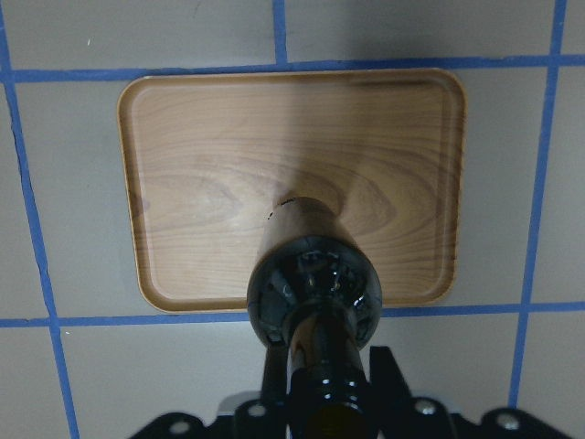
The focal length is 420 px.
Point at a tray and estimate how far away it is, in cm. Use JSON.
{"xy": [220, 146], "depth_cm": 38.8}
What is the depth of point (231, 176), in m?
0.40
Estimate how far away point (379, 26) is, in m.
0.36
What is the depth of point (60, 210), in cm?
40.3
